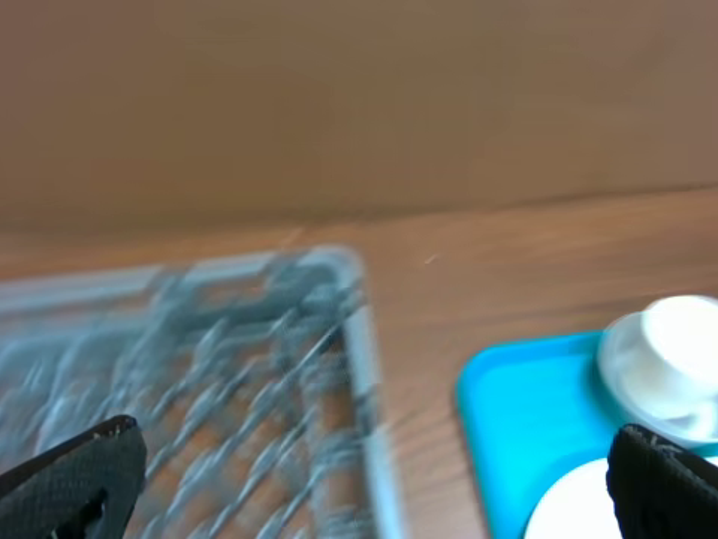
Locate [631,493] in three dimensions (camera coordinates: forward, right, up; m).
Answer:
(0.086, 0.050, -0.041)

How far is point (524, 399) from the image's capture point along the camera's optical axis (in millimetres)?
427

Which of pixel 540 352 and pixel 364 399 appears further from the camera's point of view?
pixel 540 352

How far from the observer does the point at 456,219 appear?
591 mm

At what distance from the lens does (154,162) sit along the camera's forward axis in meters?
0.53

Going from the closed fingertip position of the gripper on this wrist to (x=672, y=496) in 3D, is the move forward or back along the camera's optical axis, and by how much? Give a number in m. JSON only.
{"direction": "back", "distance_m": 0.021}

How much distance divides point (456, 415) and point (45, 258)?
0.51 metres

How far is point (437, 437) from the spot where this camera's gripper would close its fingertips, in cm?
34.0

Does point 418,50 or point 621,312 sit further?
point 621,312

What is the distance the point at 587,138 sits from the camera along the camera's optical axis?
1.760ft

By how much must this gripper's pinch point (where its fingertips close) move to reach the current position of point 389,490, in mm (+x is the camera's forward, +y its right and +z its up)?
(192, 15, -97)

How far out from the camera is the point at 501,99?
1.604ft

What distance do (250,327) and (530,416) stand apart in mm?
267

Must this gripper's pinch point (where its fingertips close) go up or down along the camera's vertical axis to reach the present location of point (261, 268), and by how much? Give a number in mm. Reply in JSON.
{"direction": "up", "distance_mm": 35}

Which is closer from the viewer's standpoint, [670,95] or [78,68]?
[78,68]

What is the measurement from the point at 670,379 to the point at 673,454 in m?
0.34

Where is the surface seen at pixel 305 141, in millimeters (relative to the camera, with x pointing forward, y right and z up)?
(515, -56, 135)

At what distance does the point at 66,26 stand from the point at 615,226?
0.59m

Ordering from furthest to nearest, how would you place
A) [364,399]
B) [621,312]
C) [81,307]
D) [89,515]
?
1. [621,312]
2. [81,307]
3. [364,399]
4. [89,515]

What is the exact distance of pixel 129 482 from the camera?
0.303ft

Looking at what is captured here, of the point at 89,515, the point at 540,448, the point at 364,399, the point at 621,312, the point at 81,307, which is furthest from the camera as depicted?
the point at 621,312

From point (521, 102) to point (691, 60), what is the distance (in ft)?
0.58

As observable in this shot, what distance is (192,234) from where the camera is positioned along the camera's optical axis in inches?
23.49

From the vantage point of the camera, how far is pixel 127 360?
458 mm

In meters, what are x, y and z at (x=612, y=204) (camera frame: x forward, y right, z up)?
(0.596, 0.318, 0.082)

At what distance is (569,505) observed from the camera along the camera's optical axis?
0.35m

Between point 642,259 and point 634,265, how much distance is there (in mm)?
15
